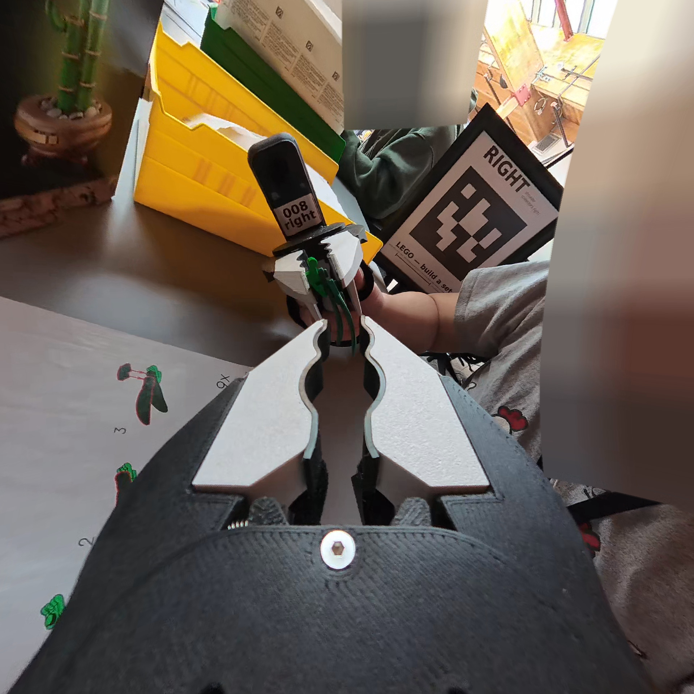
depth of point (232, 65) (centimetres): 49
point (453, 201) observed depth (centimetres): 54
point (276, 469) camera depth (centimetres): 7
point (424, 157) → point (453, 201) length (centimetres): 35
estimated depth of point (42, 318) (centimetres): 18
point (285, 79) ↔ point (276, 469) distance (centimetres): 69
